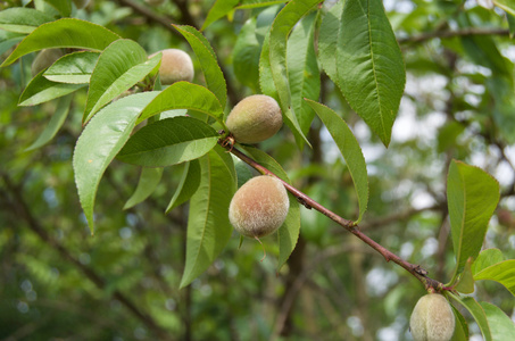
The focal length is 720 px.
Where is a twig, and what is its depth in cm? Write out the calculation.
Pixel: (343, 223)
Opposite edges: (218, 141), (450, 289)
Size in pixels = √((450 - 218)² + (289 - 141)²) = 275 px
Real size ≈ 15.9 cm
Depth = focal length × real size / size in pixels = 720 × 15.9 / 275 = 41.6 cm
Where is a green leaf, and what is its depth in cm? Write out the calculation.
Pixel: (104, 146)
Opposite edges: (82, 208), (133, 94)
Size in pixels = √((133 - 82)² + (208 - 94)²) = 125 px
Real size ≈ 6.2 cm
Depth = focal length × real size / size in pixels = 720 × 6.2 / 125 = 35.7 cm
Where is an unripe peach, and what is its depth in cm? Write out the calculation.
Pixel: (259, 207)
Opposite edges: (239, 231), (280, 181)
Size in pixels = √((280 - 239)² + (231 - 181)²) = 65 px
Real size ≈ 3.7 cm
Depth = focal length × real size / size in pixels = 720 × 3.7 / 65 = 41.0 cm
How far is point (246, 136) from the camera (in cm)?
43.5
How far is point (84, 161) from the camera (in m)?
0.35
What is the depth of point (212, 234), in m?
0.48
